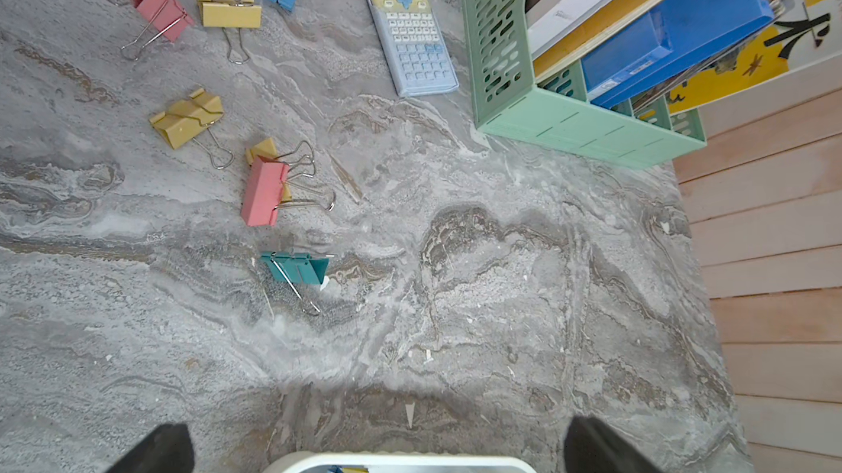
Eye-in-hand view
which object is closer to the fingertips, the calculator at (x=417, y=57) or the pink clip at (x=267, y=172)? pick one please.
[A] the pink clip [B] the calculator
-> [A]
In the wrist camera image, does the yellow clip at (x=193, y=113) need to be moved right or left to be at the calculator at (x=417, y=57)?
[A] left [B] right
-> [B]
